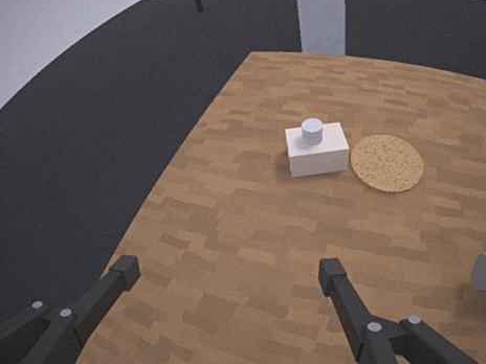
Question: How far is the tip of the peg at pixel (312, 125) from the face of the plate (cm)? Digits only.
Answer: 1.9

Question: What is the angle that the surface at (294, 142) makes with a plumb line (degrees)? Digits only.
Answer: 90

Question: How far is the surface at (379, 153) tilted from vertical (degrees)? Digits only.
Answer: 90

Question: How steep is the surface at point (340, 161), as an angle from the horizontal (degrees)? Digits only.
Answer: 90

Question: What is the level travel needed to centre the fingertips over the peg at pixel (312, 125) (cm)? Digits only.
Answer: 18.0

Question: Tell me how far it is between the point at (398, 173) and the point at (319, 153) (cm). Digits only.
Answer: 9.2

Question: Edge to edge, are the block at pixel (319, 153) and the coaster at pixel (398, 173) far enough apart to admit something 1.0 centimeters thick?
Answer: Nope.

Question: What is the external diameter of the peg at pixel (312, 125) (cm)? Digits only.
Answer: 2.1

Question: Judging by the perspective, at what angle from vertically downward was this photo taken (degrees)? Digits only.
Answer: 40

